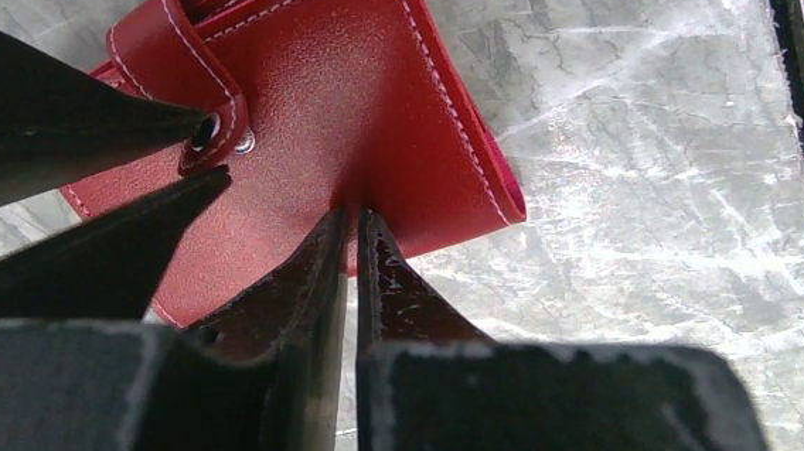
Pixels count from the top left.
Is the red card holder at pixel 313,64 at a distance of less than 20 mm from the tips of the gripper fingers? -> no
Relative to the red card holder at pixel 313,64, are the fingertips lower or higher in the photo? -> lower
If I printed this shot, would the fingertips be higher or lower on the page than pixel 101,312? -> higher
